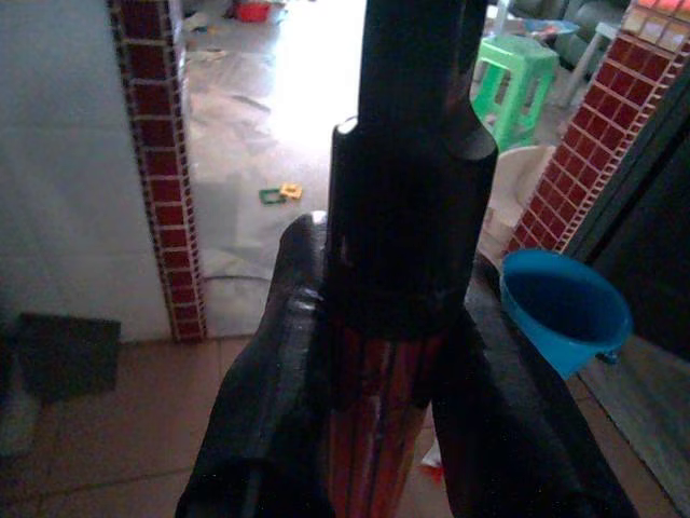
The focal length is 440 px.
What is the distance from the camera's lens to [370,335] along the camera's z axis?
0.067 meters

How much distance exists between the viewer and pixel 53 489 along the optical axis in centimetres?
75.1

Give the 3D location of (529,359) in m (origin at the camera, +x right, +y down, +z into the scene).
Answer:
(0.027, 0.016, 0.066)

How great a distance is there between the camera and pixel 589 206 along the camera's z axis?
3.442 feet

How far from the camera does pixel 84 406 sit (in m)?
0.850

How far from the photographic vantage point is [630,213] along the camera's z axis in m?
1.076

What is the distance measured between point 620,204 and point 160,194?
103.2 cm

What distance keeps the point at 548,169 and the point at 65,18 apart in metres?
1.067

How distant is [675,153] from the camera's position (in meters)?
0.971

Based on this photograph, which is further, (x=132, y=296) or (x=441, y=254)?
(x=132, y=296)

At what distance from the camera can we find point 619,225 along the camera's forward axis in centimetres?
110.3

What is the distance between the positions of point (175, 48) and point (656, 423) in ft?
4.018

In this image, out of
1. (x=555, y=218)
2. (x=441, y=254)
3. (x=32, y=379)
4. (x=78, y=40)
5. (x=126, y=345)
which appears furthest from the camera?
(x=555, y=218)

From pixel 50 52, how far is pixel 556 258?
100.3 centimetres

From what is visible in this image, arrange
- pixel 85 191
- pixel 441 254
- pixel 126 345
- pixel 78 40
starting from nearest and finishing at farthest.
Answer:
pixel 441 254 < pixel 78 40 < pixel 85 191 < pixel 126 345

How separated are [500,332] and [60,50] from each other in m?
0.689

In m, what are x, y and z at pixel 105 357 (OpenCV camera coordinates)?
(-0.500, 0.206, 0.897)

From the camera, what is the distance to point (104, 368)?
0.890m

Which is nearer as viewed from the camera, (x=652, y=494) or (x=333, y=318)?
(x=333, y=318)

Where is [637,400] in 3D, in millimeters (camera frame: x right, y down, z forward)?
(688, 343, 1047)

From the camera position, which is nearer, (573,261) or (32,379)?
(32,379)

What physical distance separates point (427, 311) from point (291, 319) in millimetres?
21

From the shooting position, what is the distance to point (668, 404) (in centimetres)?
106.0
